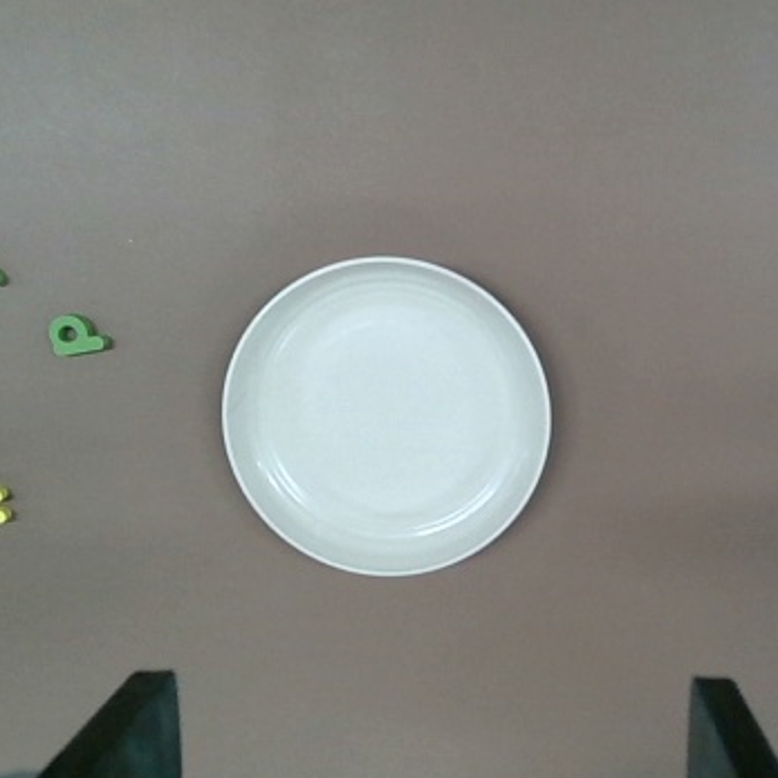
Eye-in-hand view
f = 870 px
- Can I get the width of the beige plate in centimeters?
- Roughly 20.0 centimetres
